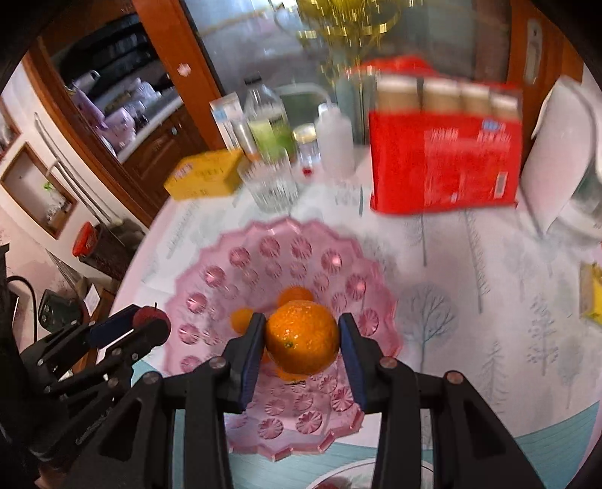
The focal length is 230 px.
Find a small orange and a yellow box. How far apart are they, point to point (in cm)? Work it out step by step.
Small orange: pixel (301, 331), depth ≈ 10.2 cm
Yellow box: pixel (210, 173), depth ≈ 41.6 cm
Offset in the image plane ≈ 27.6 cm
Depth offset = 41.6 - 10.2 = 31.4 cm
Total distance = sqrt(offset in the image plane^2 + depth offset^2) = sqrt(27.6^2 + 31.4^2) = 41.8 cm
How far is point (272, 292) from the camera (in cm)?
30.7
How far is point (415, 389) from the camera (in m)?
0.062
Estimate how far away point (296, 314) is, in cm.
10.8
